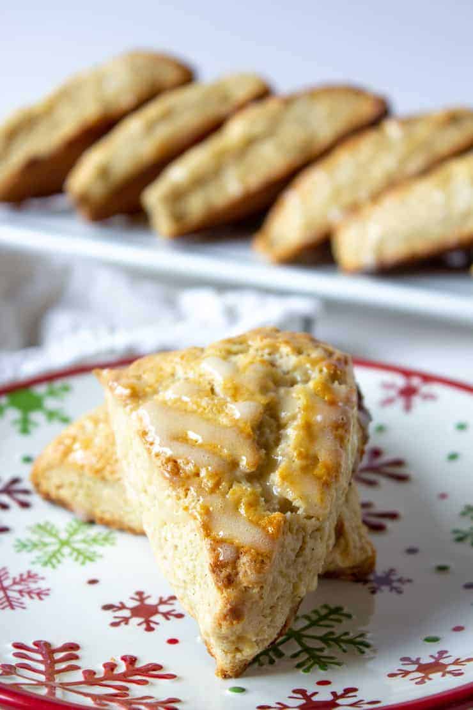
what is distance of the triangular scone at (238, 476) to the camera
39.9 cm
